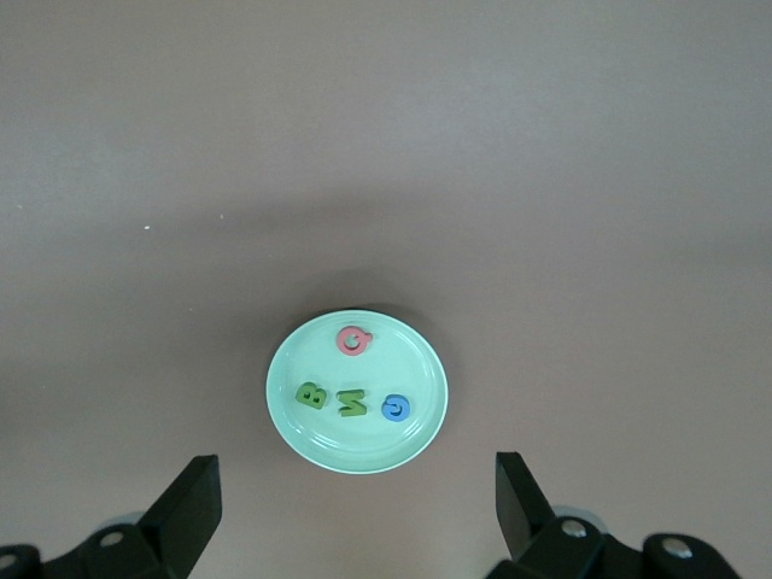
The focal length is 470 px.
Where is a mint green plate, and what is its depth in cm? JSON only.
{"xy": [398, 364], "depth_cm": 52.0}
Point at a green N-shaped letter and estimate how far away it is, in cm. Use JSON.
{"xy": [350, 397], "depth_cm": 52.7}
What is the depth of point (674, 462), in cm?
54.9
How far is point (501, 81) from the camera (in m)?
0.443
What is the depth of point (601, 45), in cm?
43.3
